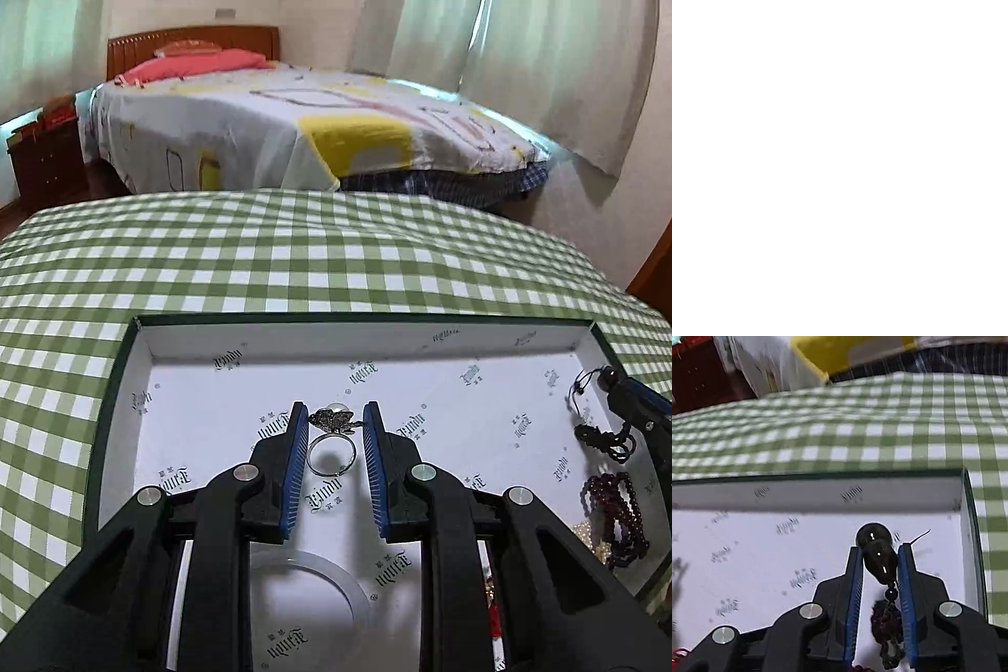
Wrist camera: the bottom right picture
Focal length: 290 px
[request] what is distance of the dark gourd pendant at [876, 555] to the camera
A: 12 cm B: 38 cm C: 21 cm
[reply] A: 12 cm
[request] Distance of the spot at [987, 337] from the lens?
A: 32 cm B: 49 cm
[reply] B: 49 cm
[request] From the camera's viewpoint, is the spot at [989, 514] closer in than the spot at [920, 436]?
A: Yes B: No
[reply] A: Yes
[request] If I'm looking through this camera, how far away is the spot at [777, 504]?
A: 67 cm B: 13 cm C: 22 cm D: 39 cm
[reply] C: 22 cm
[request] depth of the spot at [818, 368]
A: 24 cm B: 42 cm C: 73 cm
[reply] B: 42 cm
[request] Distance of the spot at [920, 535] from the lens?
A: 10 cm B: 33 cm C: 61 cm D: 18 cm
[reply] D: 18 cm
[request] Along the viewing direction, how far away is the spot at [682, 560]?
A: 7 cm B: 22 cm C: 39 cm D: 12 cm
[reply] B: 22 cm
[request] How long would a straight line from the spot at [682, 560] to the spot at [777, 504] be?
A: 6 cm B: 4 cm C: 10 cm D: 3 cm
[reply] C: 10 cm
